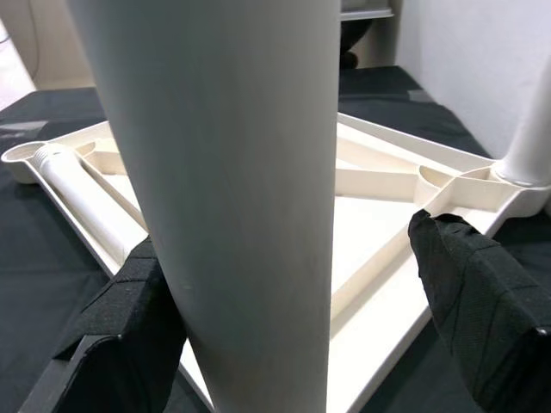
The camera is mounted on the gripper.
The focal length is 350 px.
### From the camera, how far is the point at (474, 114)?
45.1 centimeters.

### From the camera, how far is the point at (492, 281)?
6.6 centimeters.

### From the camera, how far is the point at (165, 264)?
6.5 centimeters.

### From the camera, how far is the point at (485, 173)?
33.0 centimeters.

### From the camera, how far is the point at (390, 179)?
34.8 centimeters.

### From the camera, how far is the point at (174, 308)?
7.2 centimeters.

